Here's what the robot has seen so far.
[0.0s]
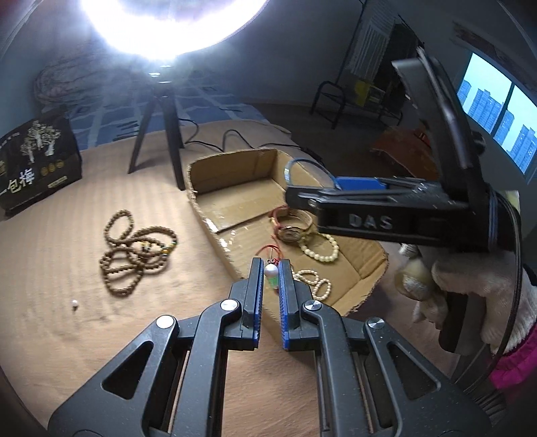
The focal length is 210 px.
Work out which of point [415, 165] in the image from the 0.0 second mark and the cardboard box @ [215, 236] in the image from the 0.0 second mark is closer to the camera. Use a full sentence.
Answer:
Looking at point [415, 165] in the image from the 0.0 second mark and the cardboard box @ [215, 236] in the image from the 0.0 second mark, the camera sits closer to the cardboard box @ [215, 236] in the image from the 0.0 second mark.
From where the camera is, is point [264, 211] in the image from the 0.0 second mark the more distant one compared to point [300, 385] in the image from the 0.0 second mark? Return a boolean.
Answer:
true
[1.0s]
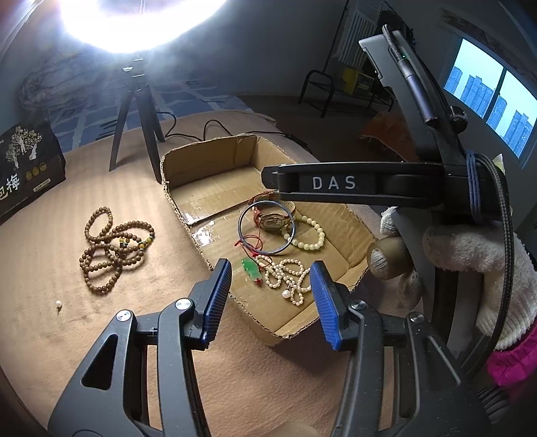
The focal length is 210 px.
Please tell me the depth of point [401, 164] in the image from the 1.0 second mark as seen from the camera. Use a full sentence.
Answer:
Measured from the camera, point [401, 164] in the image from the 1.0 second mark is 0.072 meters away.
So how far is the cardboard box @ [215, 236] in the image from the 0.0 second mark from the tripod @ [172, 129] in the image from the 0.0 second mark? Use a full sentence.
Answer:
The estimated distance from the tripod @ [172, 129] in the image from the 0.0 second mark to the cardboard box @ [215, 236] in the image from the 0.0 second mark is 0.198 meters.
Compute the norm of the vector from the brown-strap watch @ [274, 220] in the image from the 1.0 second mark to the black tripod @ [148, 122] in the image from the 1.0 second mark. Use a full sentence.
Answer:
The distance of the brown-strap watch @ [274, 220] in the image from the 1.0 second mark from the black tripod @ [148, 122] in the image from the 1.0 second mark is about 0.240 meters.
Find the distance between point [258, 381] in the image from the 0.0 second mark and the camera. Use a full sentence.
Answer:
Along the camera's viewing axis, point [258, 381] in the image from the 0.0 second mark is 0.158 meters out.
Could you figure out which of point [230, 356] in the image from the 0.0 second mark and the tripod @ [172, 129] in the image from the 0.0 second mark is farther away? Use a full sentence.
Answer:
Between point [230, 356] in the image from the 0.0 second mark and the tripod @ [172, 129] in the image from the 0.0 second mark, the greater distance from the camera belongs to the tripod @ [172, 129] in the image from the 0.0 second mark.
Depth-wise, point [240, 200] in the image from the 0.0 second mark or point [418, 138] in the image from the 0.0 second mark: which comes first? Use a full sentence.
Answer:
For point [240, 200] in the image from the 0.0 second mark versus point [418, 138] in the image from the 0.0 second mark, closer to the camera is point [240, 200] in the image from the 0.0 second mark.
